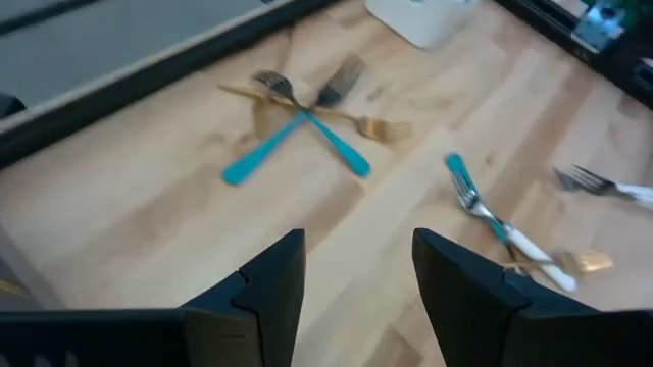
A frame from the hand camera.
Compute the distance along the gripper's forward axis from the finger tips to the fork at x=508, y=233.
about 20.8 cm
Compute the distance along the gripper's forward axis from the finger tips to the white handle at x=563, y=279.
about 18.5 cm
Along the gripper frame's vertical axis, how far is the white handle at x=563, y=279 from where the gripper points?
down 14.7 cm
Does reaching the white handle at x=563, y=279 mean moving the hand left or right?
right
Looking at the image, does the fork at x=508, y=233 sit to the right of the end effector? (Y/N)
Y
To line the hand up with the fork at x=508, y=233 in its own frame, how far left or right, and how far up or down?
right 17.5 cm and down 10.7 cm
